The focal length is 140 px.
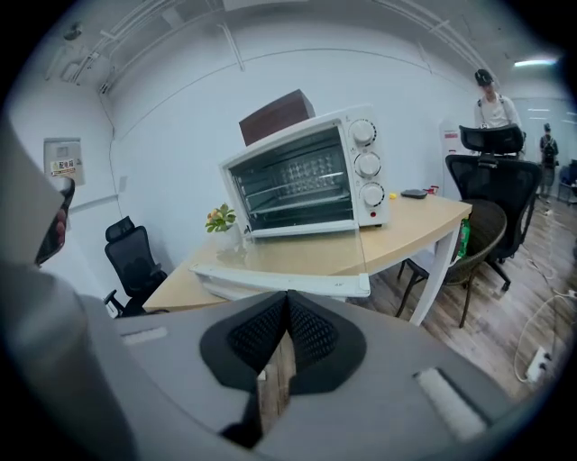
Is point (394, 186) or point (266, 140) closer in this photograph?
point (266, 140)

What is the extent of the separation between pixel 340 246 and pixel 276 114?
1.176 feet

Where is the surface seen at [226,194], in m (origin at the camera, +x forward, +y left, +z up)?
(1.166, 0.559, 0.291)

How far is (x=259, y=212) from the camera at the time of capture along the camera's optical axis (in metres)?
0.43

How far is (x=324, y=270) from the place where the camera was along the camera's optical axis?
9.29 inches

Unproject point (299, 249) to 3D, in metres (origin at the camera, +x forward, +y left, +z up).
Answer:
(0.324, -0.028, -0.056)

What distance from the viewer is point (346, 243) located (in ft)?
0.94

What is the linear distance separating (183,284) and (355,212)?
1.589 feet

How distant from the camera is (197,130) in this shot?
0.95 m

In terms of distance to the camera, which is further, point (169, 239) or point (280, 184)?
point (169, 239)

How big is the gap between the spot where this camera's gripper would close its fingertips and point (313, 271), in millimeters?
149

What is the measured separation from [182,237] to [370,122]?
1738 millimetres

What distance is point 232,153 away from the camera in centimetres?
104.9

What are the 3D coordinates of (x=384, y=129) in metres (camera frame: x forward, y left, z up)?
(1.015, -0.960, 0.974)

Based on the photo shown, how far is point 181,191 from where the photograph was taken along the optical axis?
1.12 metres

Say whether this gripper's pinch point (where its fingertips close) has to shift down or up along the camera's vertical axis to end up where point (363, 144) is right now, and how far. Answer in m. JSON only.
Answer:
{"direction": "up", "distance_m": 0.211}

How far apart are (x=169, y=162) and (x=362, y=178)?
1617 millimetres

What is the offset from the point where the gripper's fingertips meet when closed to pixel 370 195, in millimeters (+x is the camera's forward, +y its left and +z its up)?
(144, -174, 116)

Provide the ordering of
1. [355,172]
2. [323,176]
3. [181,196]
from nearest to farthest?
[355,172]
[323,176]
[181,196]

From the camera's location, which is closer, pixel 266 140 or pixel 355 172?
pixel 355 172

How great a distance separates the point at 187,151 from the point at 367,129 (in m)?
1.45

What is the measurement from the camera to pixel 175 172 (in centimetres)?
105.8

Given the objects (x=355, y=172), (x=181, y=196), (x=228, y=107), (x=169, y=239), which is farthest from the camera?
(x=169, y=239)

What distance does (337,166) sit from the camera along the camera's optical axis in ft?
1.51

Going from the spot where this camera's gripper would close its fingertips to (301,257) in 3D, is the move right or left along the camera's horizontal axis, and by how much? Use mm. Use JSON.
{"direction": "right", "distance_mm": 37}

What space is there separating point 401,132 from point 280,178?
1.54 meters

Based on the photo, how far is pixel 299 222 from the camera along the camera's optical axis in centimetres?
39.2
